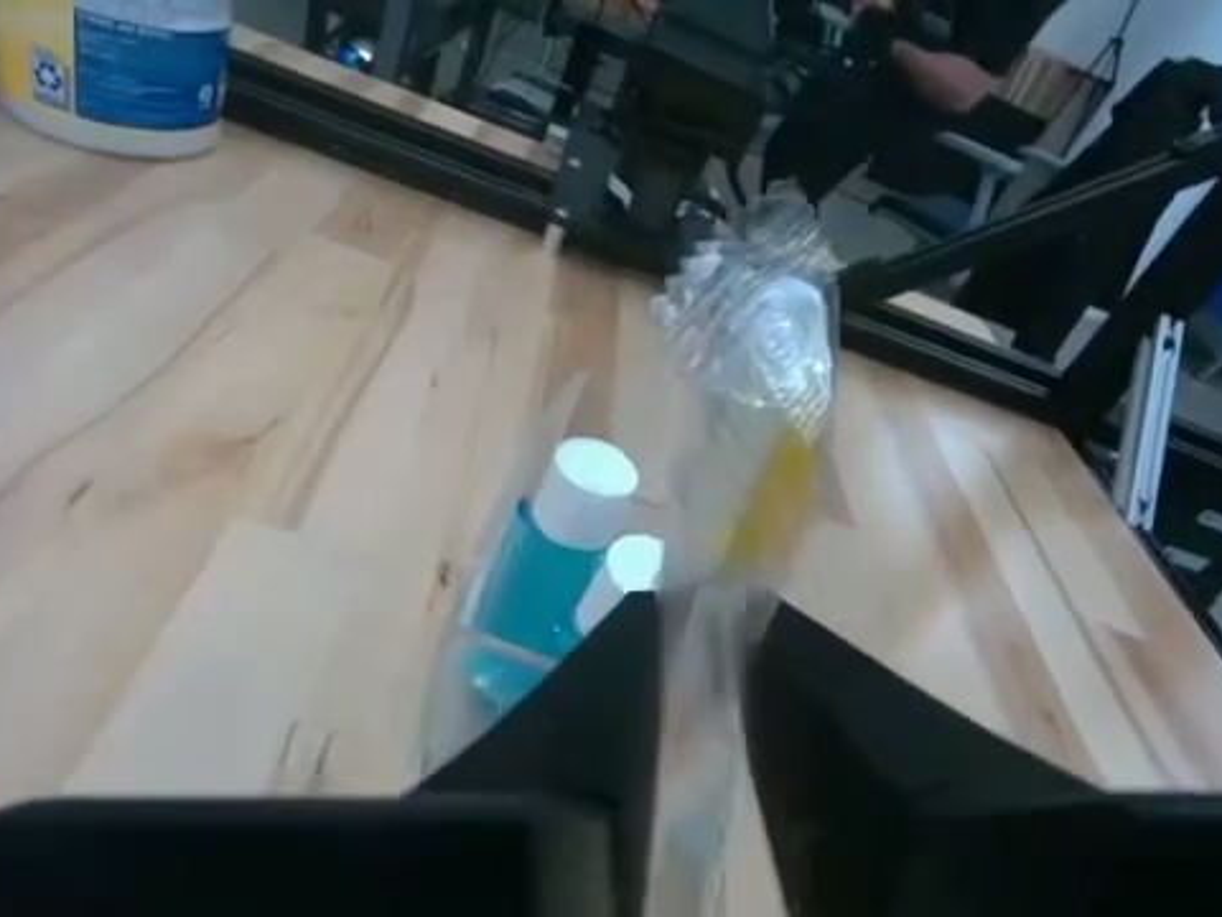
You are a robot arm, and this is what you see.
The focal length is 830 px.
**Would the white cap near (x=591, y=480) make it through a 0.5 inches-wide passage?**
nope

